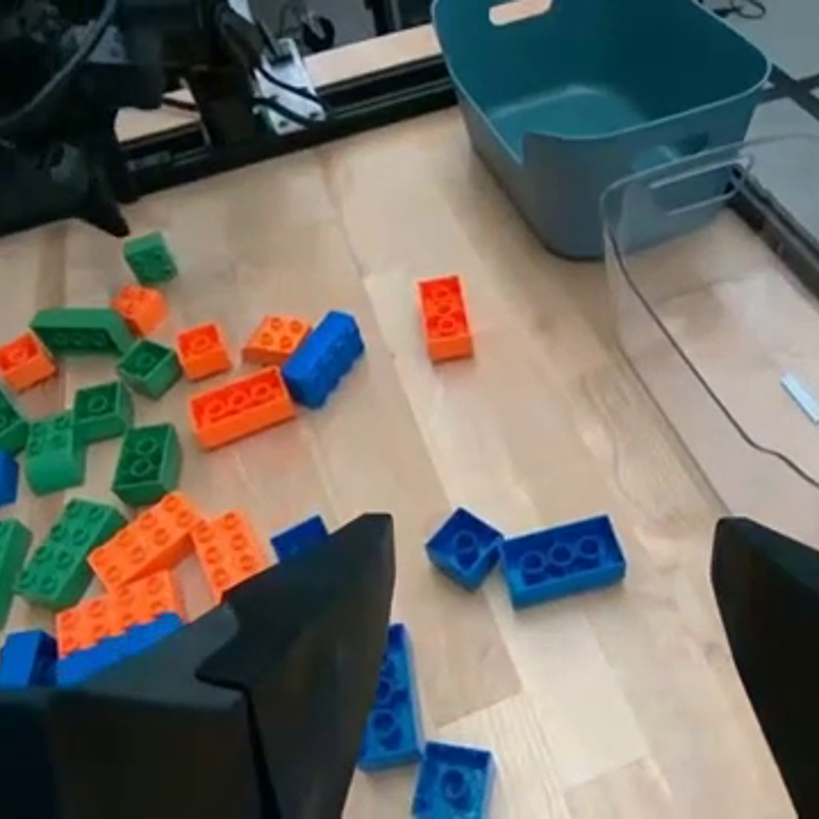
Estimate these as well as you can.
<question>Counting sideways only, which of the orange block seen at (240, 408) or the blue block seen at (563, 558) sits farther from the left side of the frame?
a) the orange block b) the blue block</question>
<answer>b</answer>
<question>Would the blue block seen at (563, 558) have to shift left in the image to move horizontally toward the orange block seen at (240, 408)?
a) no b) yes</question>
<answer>b</answer>
